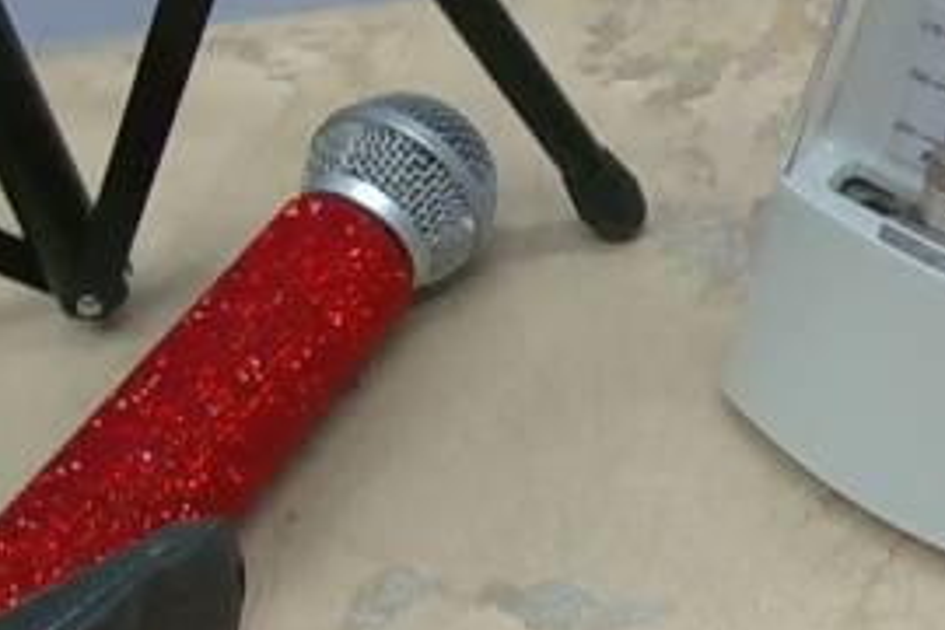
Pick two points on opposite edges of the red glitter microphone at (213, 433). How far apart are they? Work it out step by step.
Real size ≈ 3.8 cm
Edge pixels: (138, 369), (268, 480)
Apparent size = sqrt((268 - 138)^2 + (480 - 369)^2) = 171 px
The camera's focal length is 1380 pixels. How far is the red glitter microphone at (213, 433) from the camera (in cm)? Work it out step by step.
Distance from the camera = focal length * real size / apparent size = 1380 * 3.8 / 171 = 30.7 cm
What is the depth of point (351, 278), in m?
0.328
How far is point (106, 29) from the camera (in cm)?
47.8
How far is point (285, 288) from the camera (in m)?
0.320
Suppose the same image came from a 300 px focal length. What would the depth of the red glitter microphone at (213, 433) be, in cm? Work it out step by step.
Distance from the camera = focal length * real size / apparent size = 300 * 3.8 / 171 = 6.7 cm
